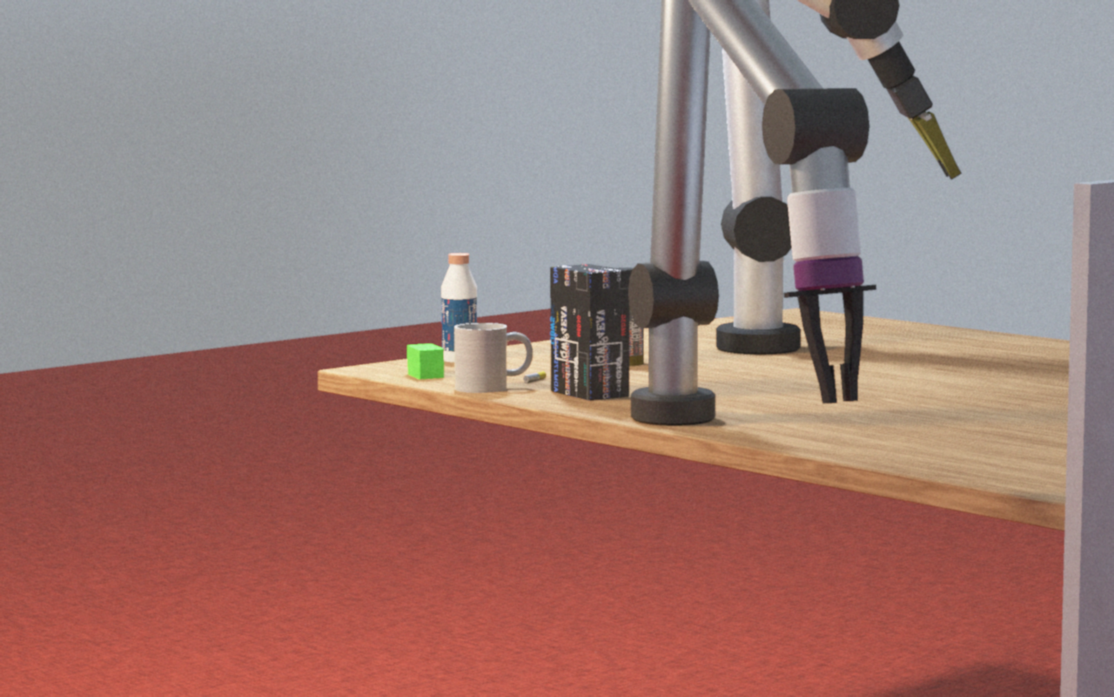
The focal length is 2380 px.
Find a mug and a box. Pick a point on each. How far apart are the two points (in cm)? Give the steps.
Mug: at (486, 357), depth ~ 318.6 cm
Box: at (589, 331), depth ~ 310.9 cm
Offset across the image ~ 14.2 cm
Depth offset = 318.6 - 310.9 = 7.7 cm
Total distance = sqrt(offset across the image**2 + depth offset**2) = sqrt(14.2**2 + 7.7**2) = 16.2 cm
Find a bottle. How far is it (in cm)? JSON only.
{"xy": [457, 301], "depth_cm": 345.9}
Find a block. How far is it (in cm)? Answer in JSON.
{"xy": [426, 362], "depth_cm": 330.9}
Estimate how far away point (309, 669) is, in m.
4.37
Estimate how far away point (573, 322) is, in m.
3.14
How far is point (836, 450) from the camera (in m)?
2.77
